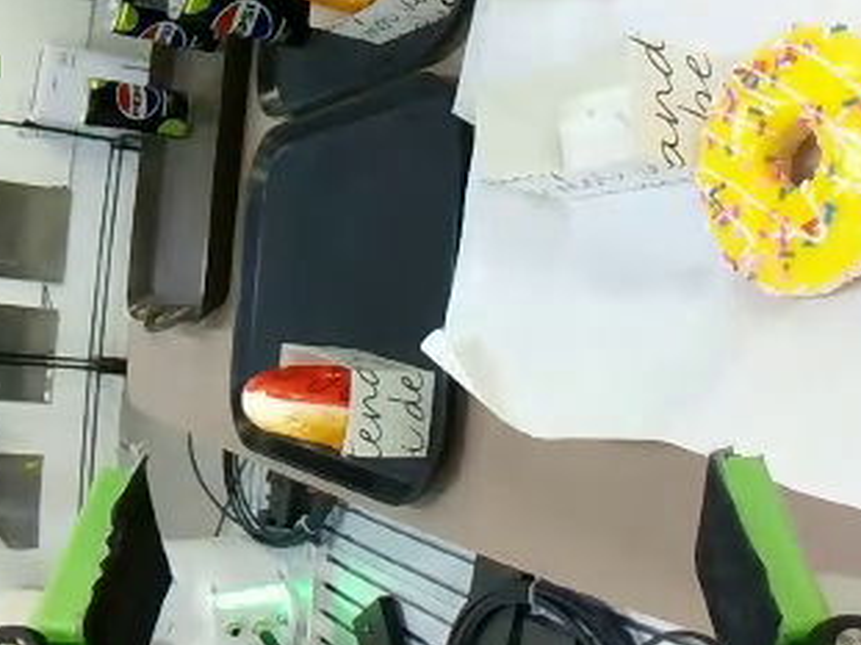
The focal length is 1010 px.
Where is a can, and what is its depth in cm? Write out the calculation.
Position in the image: (150, 109)
Edges: (90, 101), (186, 115)
Apparent span = √((186 - 90)² + (115 - 101)²) = 97 px
Physical span ≈ 9.3 cm
Distance from the camera = focal length · physical span / apparent span = 1010 · 9.3 / 97 = 96.8 cm
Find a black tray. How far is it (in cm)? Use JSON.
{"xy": [358, 184], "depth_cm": 65.5}
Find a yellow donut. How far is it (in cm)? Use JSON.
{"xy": [815, 145], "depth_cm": 32.8}
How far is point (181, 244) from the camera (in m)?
0.909
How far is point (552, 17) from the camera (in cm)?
45.2
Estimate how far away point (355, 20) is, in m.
0.632
